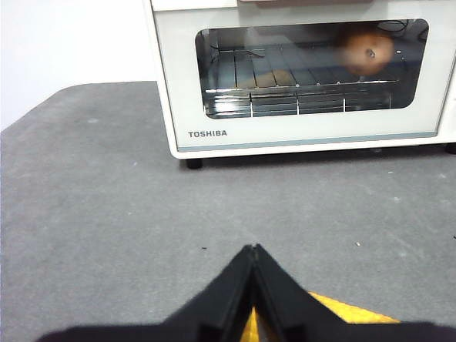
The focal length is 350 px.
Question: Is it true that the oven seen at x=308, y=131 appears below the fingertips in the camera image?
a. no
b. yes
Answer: a. no

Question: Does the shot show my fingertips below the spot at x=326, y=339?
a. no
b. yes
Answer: a. no

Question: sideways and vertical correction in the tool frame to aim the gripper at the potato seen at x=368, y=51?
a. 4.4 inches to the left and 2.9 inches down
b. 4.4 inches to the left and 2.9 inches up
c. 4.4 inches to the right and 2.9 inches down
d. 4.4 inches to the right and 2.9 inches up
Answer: d. 4.4 inches to the right and 2.9 inches up

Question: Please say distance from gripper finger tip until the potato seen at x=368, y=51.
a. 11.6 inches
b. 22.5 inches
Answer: a. 11.6 inches

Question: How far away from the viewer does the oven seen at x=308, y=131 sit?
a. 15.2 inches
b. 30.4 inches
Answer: a. 15.2 inches

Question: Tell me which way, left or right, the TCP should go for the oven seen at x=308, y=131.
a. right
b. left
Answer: a. right

